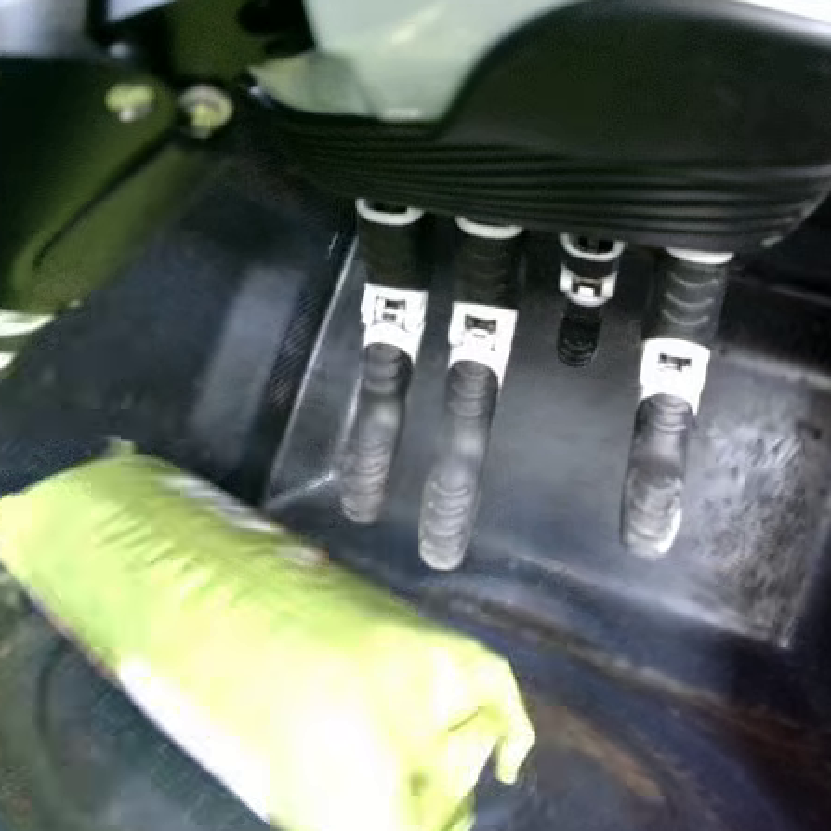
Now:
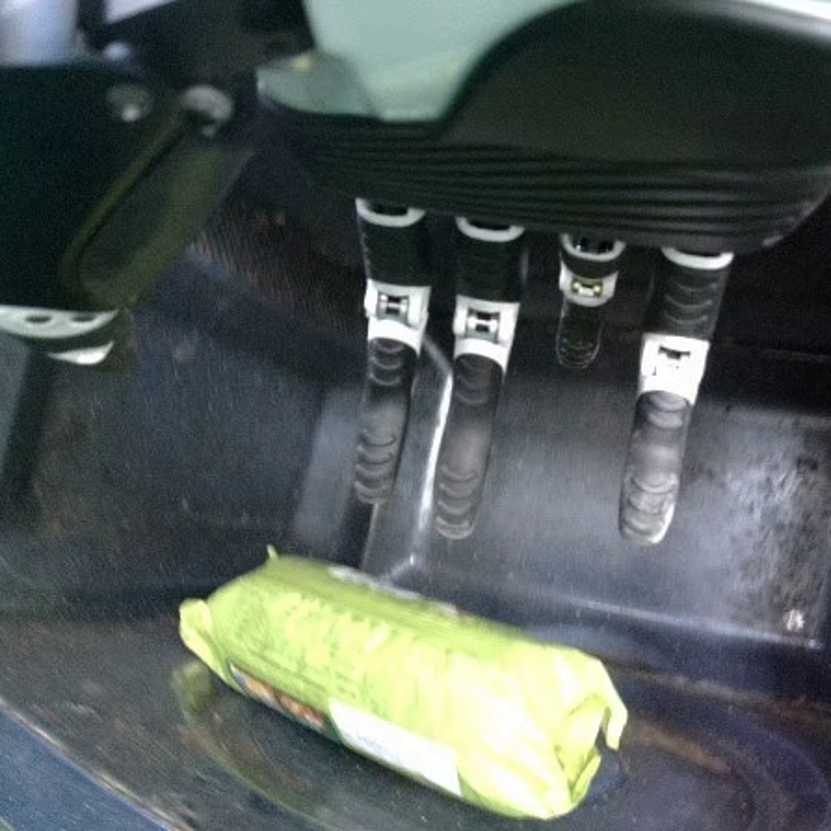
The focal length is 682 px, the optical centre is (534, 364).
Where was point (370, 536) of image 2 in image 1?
[285, 442]
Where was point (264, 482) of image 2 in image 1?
[157, 363]
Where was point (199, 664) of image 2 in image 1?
[8, 575]
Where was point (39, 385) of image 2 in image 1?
out of view
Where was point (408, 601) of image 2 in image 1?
[254, 535]
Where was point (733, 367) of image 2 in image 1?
[736, 303]
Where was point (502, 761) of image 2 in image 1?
[329, 797]
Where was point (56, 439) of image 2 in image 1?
out of view
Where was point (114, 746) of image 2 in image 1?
out of view
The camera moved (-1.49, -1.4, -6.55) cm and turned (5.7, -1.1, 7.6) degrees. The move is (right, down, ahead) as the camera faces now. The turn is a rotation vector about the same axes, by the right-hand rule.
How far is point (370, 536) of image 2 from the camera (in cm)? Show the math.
Match in image 1: (285, 442)
Lens distortion: too large to triangulate
Estimated depth ≈ 40.3 cm
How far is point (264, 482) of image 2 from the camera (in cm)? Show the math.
Match in image 1: (157, 363)
Lens distortion: too large to triangulate
Estimated depth ≈ 33.1 cm
